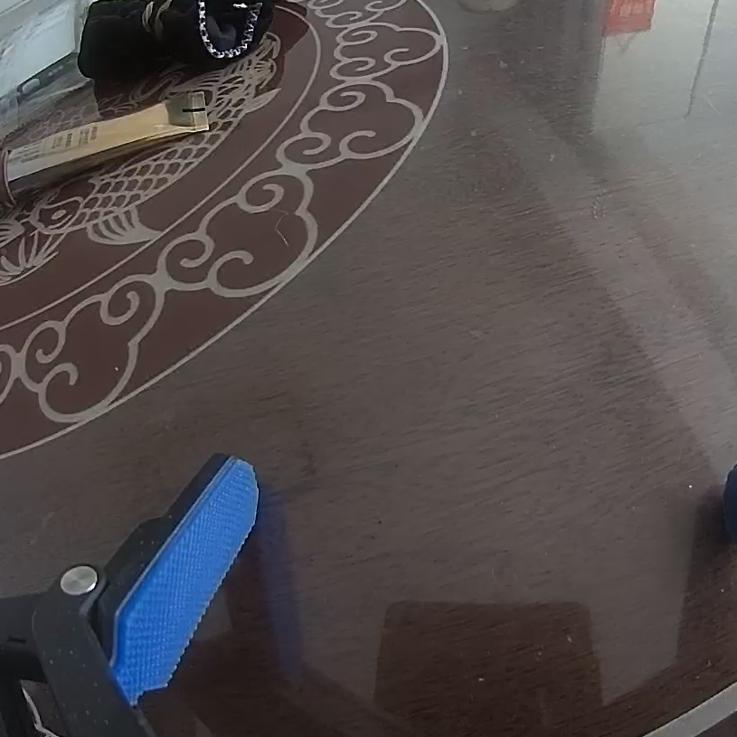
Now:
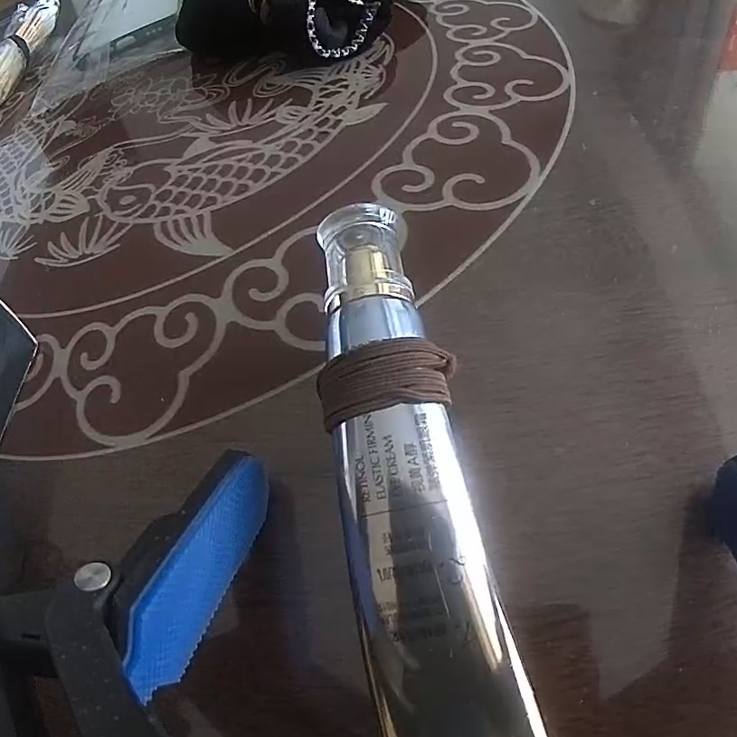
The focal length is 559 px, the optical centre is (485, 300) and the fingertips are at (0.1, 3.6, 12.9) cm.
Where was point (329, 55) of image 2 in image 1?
[223, 56]
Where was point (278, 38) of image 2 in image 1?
[175, 51]
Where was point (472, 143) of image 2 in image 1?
[360, 106]
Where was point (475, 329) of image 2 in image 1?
[383, 249]
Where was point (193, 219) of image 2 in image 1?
[121, 216]
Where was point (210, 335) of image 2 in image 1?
[151, 305]
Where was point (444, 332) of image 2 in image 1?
[356, 257]
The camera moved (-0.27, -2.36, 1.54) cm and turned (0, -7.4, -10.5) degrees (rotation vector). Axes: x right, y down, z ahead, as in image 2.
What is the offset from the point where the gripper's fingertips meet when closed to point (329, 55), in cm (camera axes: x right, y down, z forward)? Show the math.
Same point in image 1: (223, 56)
Lens distortion: too large to triangulate
Depth by eye ~ 19.7 cm
Right of the camera ~ -6.1 cm
Down from the camera ~ -9.6 cm
Offset = (right, down, depth) - fingertips = (-6.1, -9.6, 19.7) - (0.1, 3.6, 12.9) = (-6.2, -13.2, 6.8) cm
Between the fingers? no
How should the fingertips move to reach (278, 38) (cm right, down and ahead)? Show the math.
Same point in image 1: (175, 51)
Lens distortion: too large to triangulate
Depth by eye ~ 20.3 cm
Right of the camera ~ -8.6 cm
Down from the camera ~ -10.9 cm
Offset = (right, down, depth) - fingertips = (-8.6, -10.9, 20.3) - (0.1, 3.6, 12.9) = (-8.7, -14.5, 7.4) cm
Between the fingers? no
